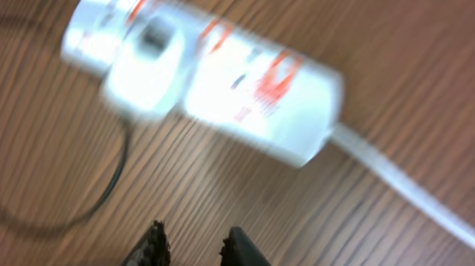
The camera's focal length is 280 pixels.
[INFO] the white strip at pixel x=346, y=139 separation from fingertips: 16.6 centimeters
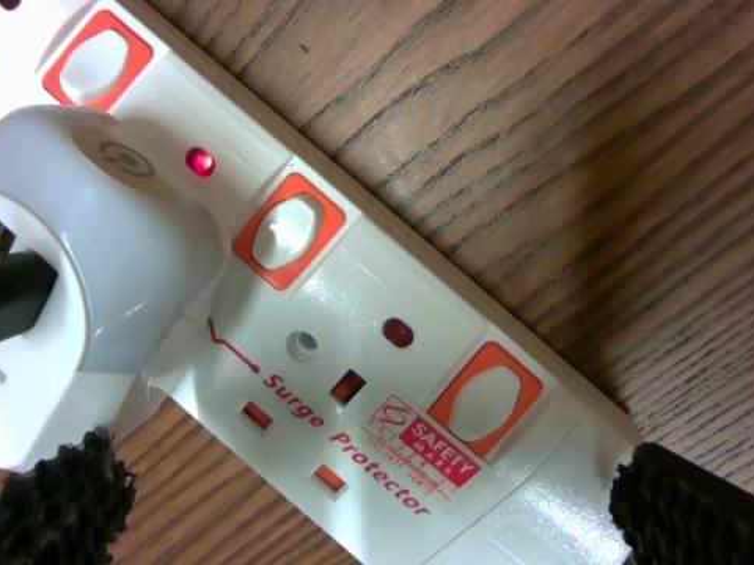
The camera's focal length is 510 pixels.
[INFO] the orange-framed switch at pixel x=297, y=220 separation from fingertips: 5.2 centimeters
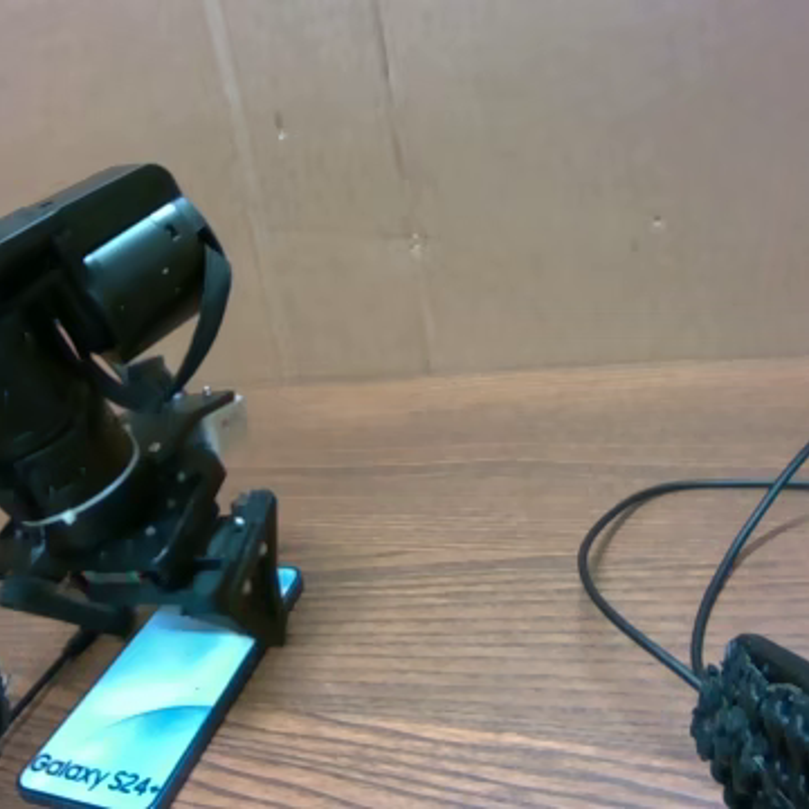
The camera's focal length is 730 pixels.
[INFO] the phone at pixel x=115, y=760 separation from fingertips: 27.1 centimeters
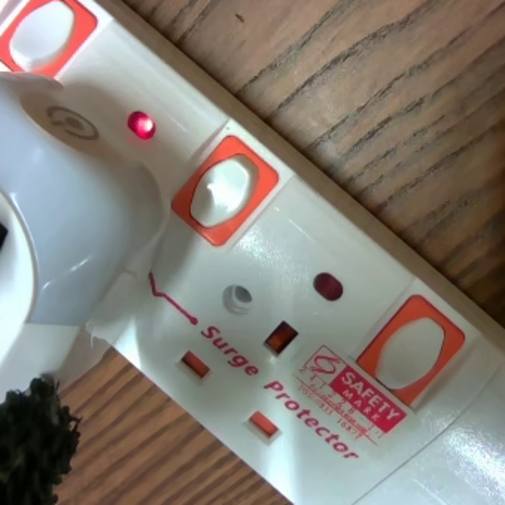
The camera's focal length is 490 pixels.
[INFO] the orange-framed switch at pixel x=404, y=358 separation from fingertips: 2.5 centimeters
